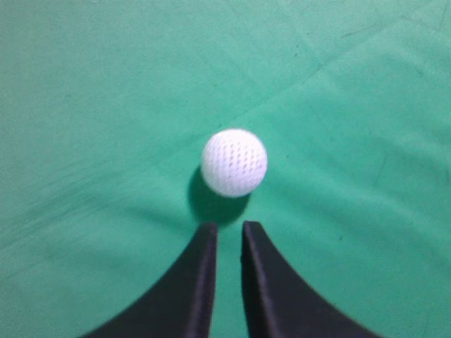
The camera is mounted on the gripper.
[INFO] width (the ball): 38 mm
